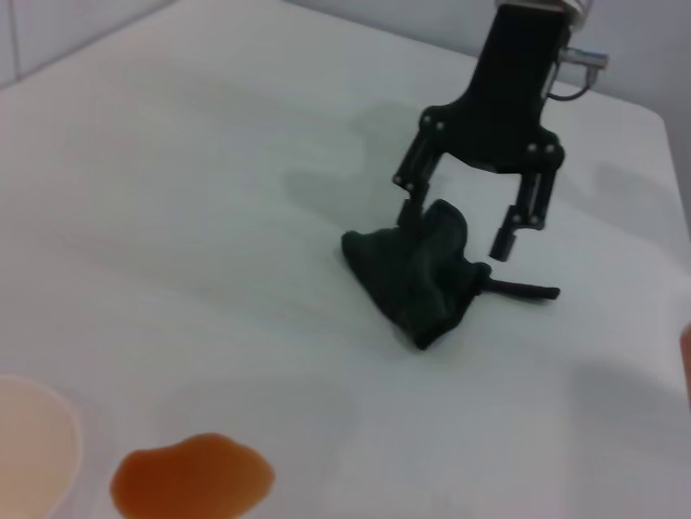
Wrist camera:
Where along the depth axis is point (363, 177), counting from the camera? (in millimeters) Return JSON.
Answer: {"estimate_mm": 566}
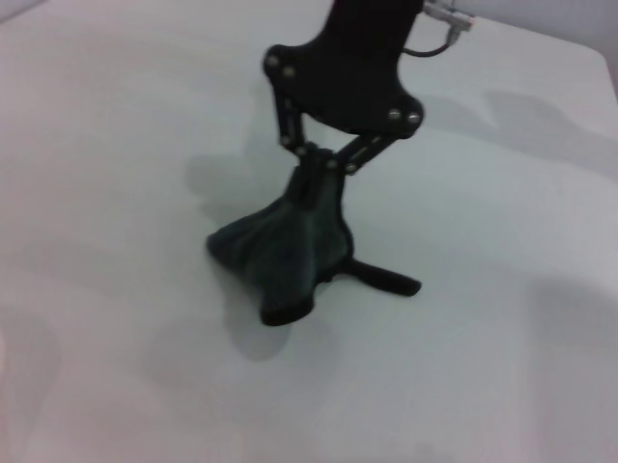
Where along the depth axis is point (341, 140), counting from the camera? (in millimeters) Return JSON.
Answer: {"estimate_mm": 502}
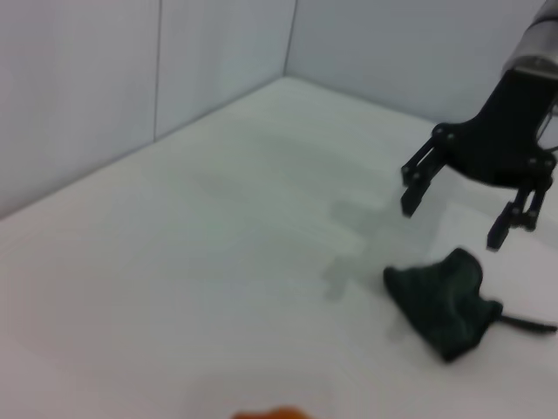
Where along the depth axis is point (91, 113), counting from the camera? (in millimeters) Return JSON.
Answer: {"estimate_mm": 547}
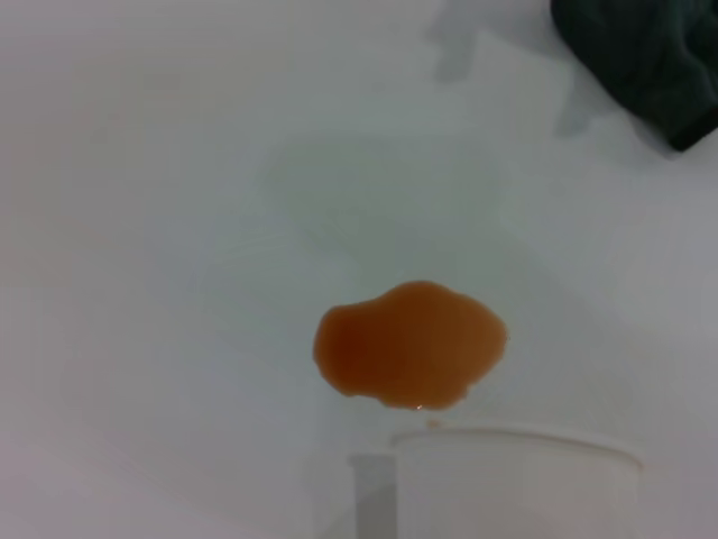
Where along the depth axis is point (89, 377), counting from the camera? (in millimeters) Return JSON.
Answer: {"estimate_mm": 252}
